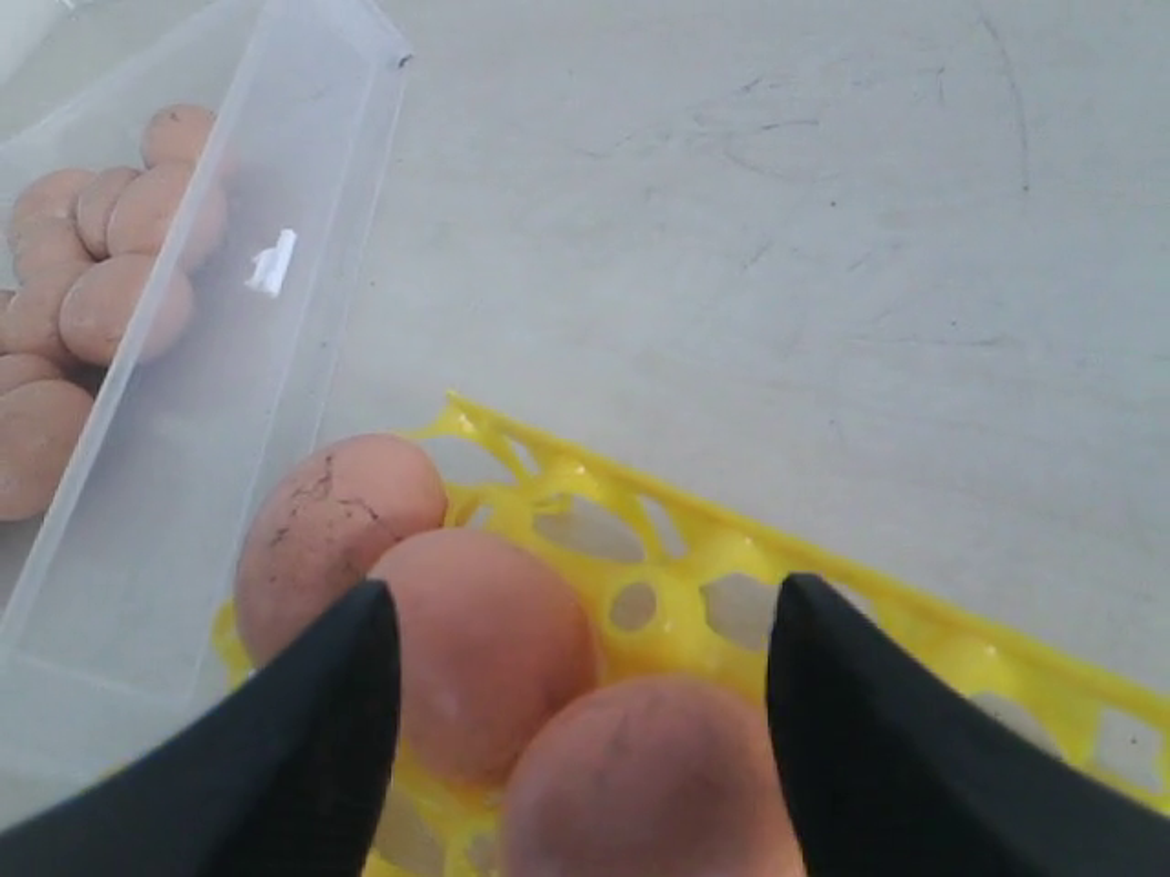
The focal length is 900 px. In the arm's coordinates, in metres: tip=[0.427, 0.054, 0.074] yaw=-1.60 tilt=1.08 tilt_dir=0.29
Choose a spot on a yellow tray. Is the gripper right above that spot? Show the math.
Yellow tray: at (951, 644)
Where the gripper would land: (665, 701)
Error right in the picture ~ 0.038 m
Error up in the picture ~ 0.019 m
Picture right, in the arm's axes = (cos(yaw), sin(yaw)) = (cos(-1.60), sin(-1.60)) = (-0.029, -1.000)
Picture up, in the arm's axes = (-sin(yaw), cos(yaw)) = (1.000, -0.029)
Move = error right * picture right + error up * picture up = 0.038 * (-0.029, -1.000) + 0.019 * (1.000, -0.029) = (0.018, -0.039) m
Target = tip + move = (0.427, 0.054) + (0.018, -0.039) = (0.445, 0.015) m
Distance to move = sqrt(0.018**2 + (-0.039)**2) = 0.043 m
Lined up (within 0.02 m)? 0.043 >= 0.02, so no
